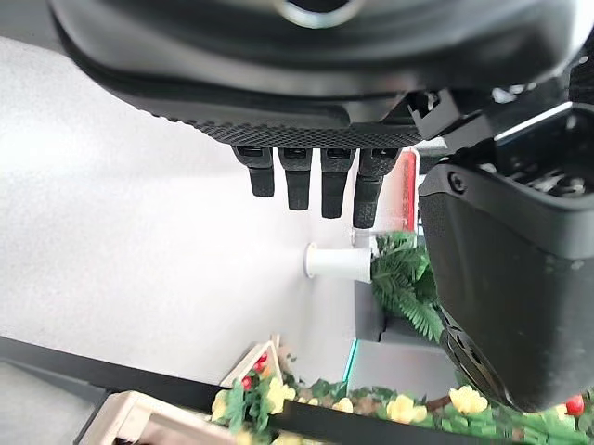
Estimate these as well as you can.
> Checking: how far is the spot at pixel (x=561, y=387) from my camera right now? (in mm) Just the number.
63
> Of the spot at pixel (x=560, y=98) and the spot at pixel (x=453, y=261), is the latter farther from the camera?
Yes.
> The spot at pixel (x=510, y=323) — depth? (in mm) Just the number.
65
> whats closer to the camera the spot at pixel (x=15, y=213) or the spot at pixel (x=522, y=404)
spot at pixel (x=522, y=404)
